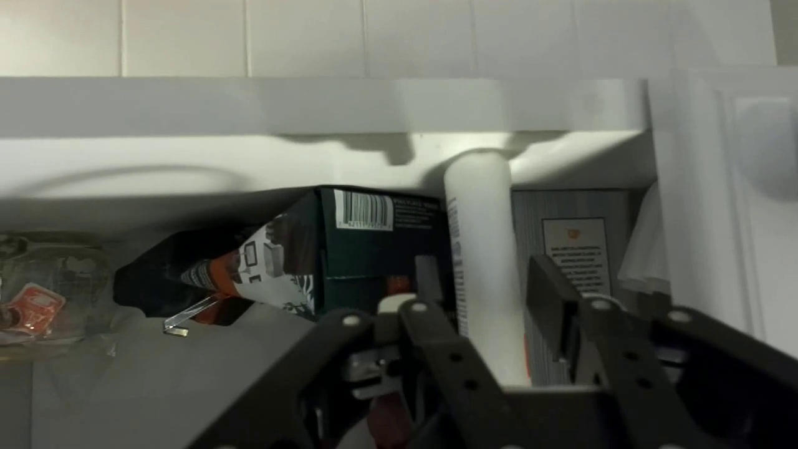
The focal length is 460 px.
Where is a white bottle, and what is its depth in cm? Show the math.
Pixel: (483, 237)
Edges: (454, 273), (518, 267)
Span in pixels = sqrt((518 - 454)^2 + (273 - 267)^2) = 64 px
Physical span: about 2.8 cm
Depth = focal length * physical span / span in pixels = 460 * 2.8 / 64 = 20.1 cm
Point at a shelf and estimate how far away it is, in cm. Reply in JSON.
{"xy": [187, 153], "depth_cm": 15.3}
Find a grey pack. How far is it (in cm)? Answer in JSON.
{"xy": [576, 249], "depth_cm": 26.5}
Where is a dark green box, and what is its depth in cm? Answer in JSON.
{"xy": [368, 249], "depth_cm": 22.9}
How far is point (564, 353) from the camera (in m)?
0.139
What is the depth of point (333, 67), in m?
0.446
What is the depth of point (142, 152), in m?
0.150
